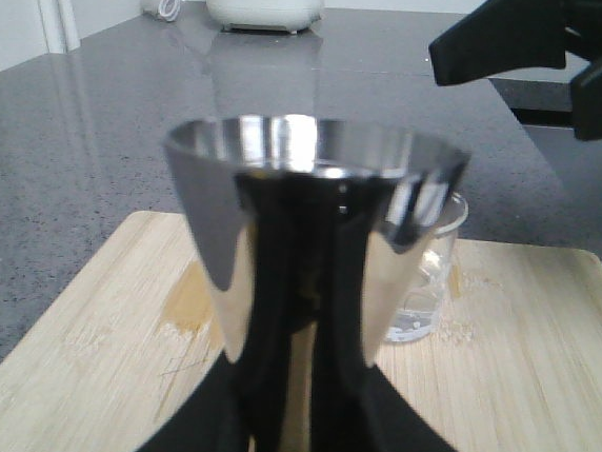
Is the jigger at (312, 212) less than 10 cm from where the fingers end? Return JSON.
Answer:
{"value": true}
